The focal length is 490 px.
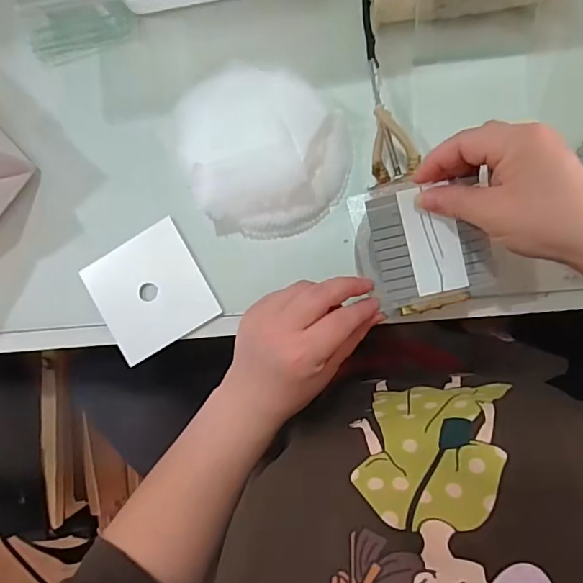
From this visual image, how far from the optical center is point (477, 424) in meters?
0.293

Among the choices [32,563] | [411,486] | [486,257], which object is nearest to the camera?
[411,486]

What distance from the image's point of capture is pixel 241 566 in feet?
0.874

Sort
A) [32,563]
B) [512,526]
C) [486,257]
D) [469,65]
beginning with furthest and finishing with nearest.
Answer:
[32,563] → [469,65] → [486,257] → [512,526]

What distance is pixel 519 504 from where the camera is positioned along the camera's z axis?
0.798ft

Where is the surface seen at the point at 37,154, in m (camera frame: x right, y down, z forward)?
(-0.235, -0.127, 0.455)

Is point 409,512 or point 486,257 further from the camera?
point 486,257

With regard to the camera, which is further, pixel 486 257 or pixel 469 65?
pixel 469 65

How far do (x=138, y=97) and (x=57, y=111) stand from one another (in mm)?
78

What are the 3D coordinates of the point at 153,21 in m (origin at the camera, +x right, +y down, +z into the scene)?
(-0.126, -0.247, 0.451)

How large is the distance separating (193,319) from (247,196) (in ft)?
0.393

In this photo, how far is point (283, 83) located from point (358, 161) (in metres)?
0.085

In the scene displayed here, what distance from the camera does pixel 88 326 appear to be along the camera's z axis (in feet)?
1.447

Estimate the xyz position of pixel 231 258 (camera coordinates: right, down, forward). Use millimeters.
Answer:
(-52, -29, 429)

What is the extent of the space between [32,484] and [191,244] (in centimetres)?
43.7

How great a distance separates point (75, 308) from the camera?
1.459 feet

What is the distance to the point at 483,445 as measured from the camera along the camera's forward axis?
277mm

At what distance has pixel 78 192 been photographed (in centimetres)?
44.8

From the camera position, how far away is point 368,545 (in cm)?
24.5

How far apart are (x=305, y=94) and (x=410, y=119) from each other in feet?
0.301

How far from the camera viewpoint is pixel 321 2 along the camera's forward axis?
431 millimetres

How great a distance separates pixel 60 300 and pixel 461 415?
0.354m
